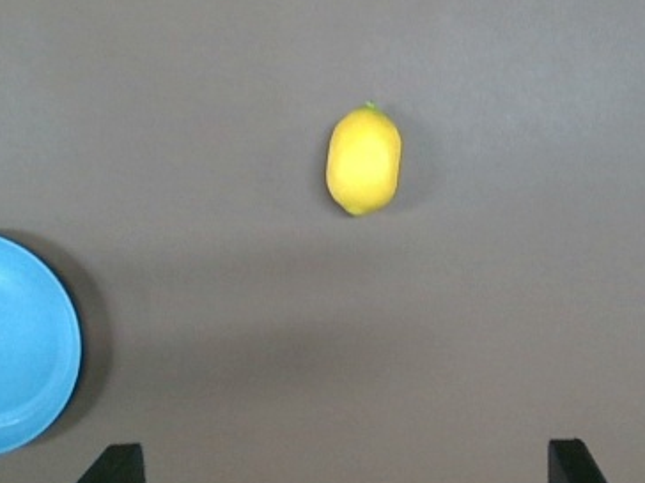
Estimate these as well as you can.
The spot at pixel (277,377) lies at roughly 62cm from the camera.
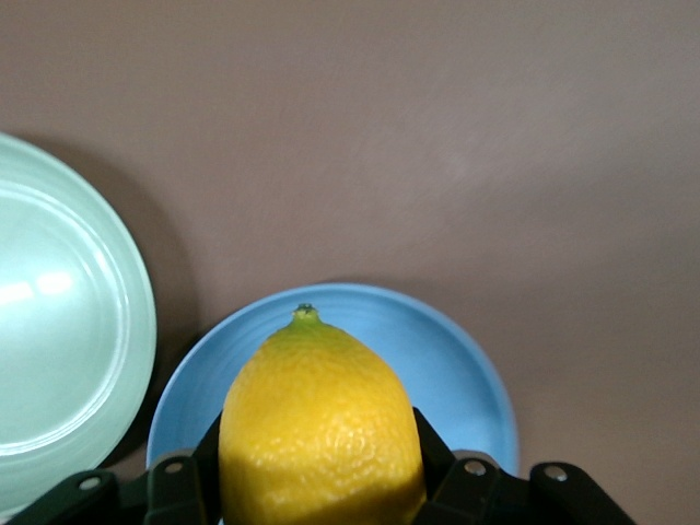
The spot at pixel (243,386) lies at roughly 13cm from the camera.
